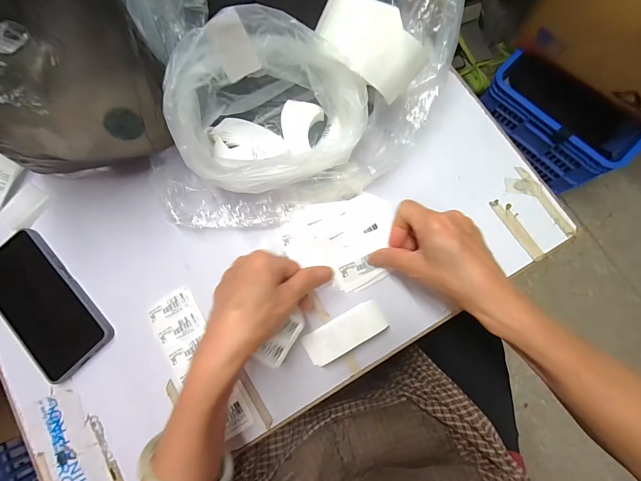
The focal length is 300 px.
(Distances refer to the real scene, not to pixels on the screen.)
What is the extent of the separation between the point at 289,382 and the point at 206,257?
0.16 metres

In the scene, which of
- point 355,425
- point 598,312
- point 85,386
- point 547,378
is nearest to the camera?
point 547,378

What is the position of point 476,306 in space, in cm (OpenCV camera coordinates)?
(12.4, 5.3, 24.2)

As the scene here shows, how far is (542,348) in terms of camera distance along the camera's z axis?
230 mm

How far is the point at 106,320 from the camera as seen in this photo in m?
0.33

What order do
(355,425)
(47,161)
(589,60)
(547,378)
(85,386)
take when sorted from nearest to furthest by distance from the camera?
(547,378), (47,161), (85,386), (355,425), (589,60)

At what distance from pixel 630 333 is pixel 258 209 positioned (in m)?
1.31

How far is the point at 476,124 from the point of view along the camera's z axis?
348 millimetres

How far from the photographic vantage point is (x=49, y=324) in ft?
1.05

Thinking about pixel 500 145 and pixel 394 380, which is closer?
pixel 500 145

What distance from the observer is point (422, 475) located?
0.998ft

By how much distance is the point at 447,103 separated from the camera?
0.35 metres

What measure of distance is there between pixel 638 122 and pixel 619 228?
0.41 m

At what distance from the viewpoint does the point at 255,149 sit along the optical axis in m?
0.31

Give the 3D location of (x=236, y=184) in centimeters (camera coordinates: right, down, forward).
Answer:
(-7.7, -5.1, 27.9)

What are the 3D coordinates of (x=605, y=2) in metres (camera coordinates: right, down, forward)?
(0.620, -0.516, 0.677)

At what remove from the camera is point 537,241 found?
0.33m

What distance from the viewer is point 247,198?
0.33 metres

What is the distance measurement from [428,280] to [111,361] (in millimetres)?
337

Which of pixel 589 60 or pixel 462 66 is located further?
pixel 462 66

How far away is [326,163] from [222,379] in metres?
0.20

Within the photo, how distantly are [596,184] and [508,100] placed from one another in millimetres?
491

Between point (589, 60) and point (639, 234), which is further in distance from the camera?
point (639, 234)
